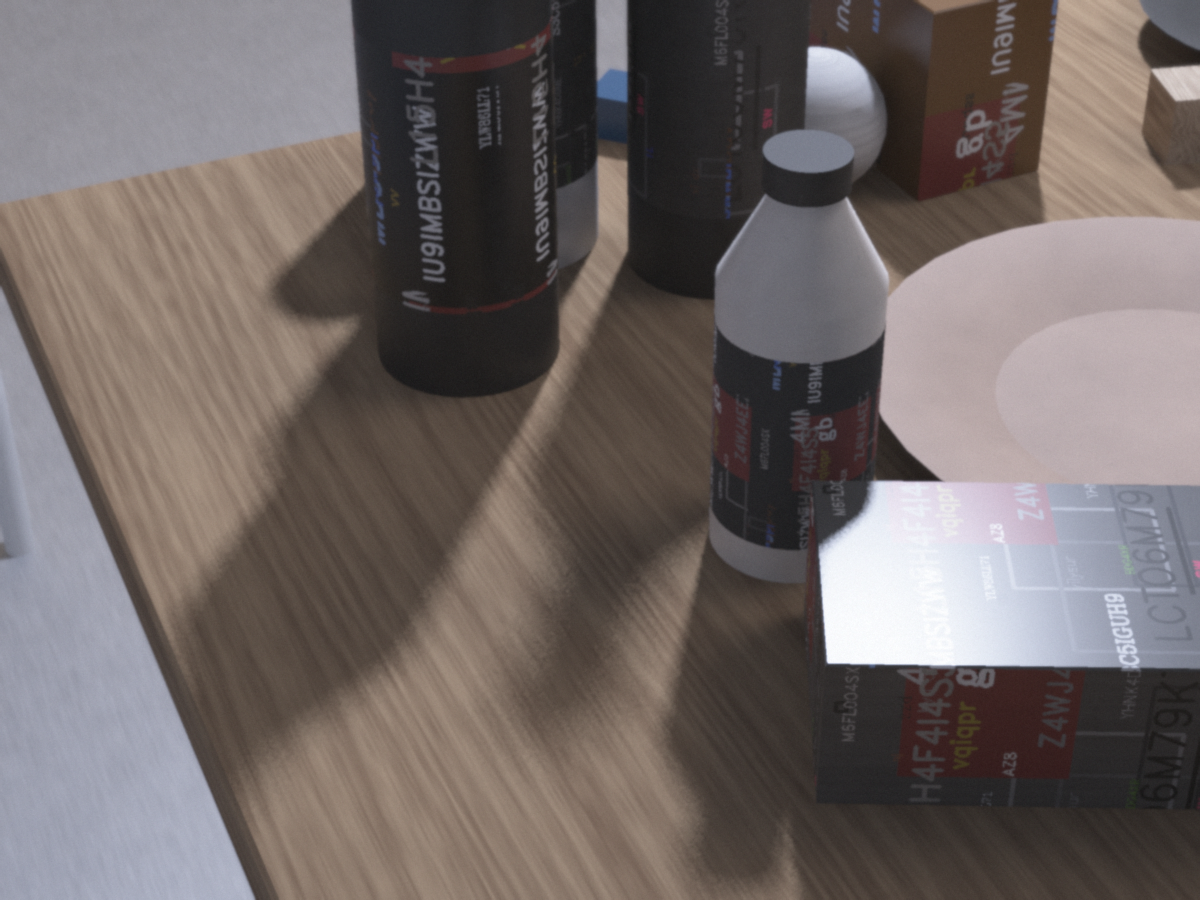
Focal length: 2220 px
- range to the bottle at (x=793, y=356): 74.3 cm
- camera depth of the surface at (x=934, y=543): 72.2 cm
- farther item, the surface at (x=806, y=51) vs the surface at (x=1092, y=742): the surface at (x=806, y=51)
